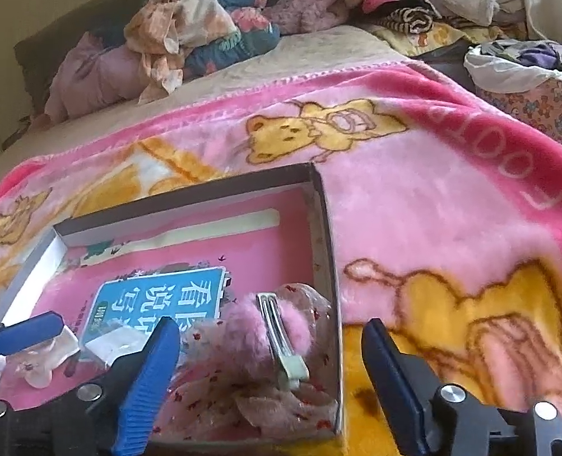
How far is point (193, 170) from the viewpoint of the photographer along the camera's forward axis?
0.444 m

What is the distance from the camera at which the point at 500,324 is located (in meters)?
0.171

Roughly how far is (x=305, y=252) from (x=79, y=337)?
0.196 metres

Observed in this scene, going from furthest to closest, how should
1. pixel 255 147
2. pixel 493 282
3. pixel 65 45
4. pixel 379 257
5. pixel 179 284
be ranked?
pixel 65 45
pixel 255 147
pixel 179 284
pixel 379 257
pixel 493 282

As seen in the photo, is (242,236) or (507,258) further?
(242,236)

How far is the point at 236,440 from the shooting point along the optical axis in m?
0.129

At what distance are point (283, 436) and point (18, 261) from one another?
1.456 feet

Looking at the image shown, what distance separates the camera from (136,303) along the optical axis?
249mm

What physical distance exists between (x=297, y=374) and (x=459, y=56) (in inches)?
58.09

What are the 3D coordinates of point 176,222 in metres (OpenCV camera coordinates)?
(-0.101, -0.006, 0.322)

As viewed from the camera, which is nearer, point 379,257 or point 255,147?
point 379,257

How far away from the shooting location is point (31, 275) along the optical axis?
0.946 feet

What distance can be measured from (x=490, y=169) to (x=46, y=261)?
0.466 m

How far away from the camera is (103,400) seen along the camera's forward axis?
0.225 ft

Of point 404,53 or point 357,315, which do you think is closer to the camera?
point 357,315

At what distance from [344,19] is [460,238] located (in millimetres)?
1523

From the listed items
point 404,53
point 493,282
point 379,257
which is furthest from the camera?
point 404,53

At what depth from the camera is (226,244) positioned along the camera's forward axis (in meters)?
0.287

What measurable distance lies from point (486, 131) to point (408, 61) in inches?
16.43

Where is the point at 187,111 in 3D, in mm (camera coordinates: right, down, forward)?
(-185, -235, 643)

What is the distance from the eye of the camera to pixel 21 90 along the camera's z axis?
6.297 ft

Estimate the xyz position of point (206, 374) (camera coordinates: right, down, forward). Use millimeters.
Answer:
(-39, 78, 168)

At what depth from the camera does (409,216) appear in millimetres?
262
